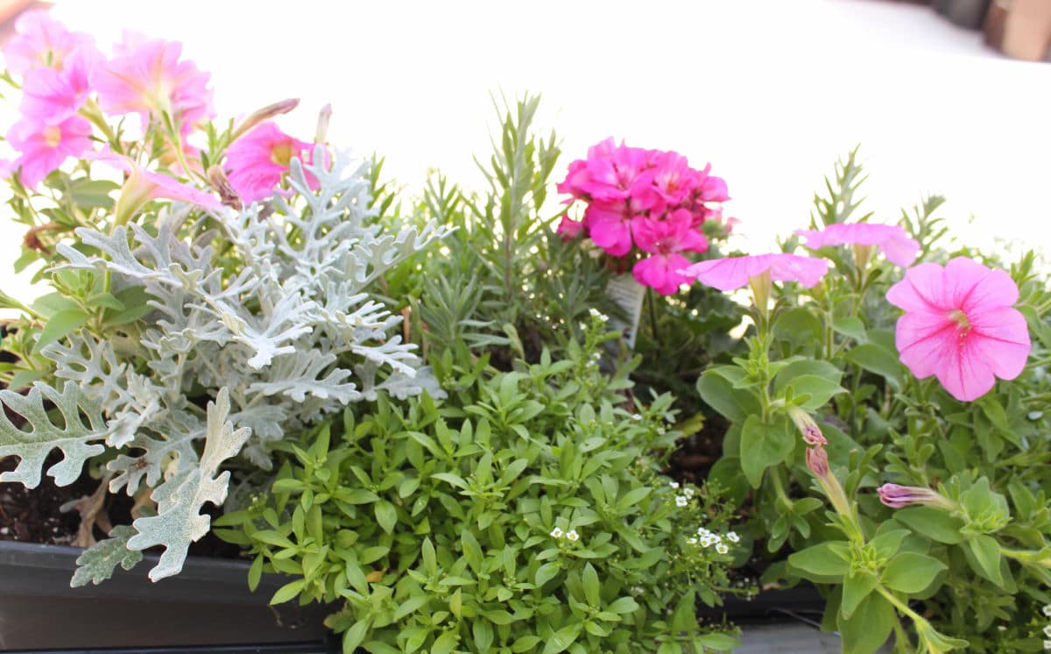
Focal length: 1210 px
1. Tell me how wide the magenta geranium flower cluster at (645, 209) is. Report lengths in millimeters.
88mm wide.
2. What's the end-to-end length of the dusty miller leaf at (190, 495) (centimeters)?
It's 8.6cm long.
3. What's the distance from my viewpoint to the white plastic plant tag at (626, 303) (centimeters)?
Approximately 72.7cm.
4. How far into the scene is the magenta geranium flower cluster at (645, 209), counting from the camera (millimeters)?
About 684mm from the camera.
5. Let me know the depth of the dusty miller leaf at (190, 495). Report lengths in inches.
About 20.8in from the camera.
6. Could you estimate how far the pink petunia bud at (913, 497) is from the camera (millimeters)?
The depth is 548mm.
